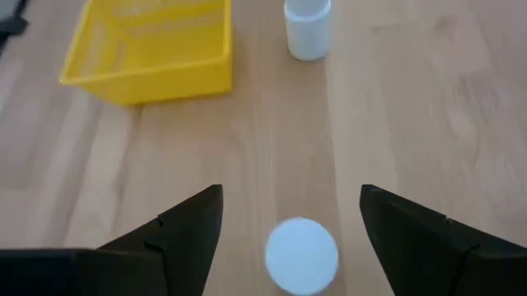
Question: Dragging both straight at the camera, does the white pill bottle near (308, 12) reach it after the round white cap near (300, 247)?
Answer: yes

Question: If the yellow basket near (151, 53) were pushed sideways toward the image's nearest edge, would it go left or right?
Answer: left

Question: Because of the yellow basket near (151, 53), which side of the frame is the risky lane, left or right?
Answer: left

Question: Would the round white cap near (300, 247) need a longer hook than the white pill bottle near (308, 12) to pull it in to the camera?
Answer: no

